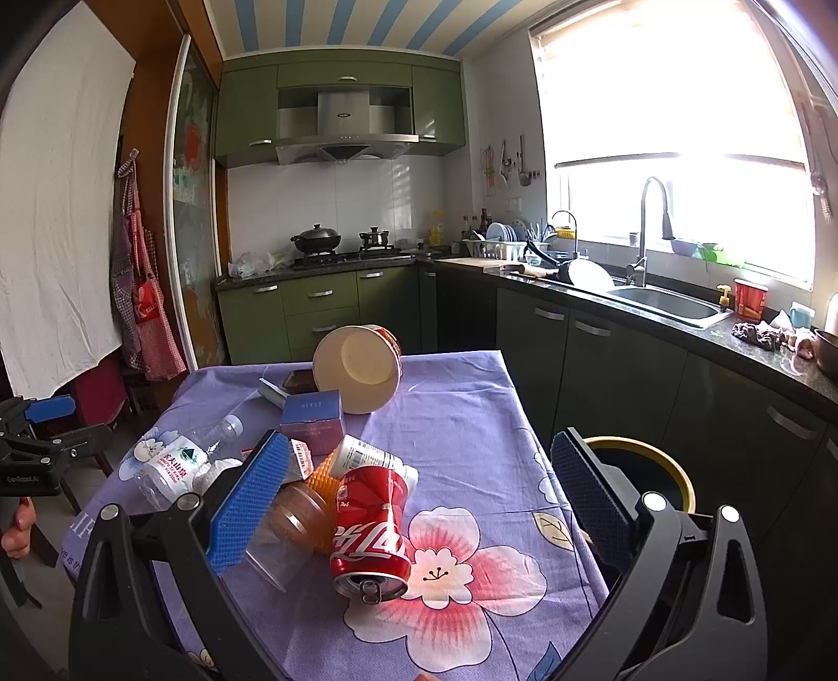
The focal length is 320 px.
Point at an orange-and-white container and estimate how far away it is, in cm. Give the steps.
Pixel: (356, 360)
Opposite edges: (355, 325), (358, 413)
Span in pixels = √((358 − 355)² + (413 − 325)²) = 88 px
Actual span ≈ 13.2 cm
Depth = focal length × actual span / span in pixels = 320 × 13.2 / 88 = 48.0 cm
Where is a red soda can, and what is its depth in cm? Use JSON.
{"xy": [371, 566], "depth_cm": 18.0}
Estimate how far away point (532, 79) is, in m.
1.32
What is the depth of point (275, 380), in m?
0.57
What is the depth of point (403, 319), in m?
2.10
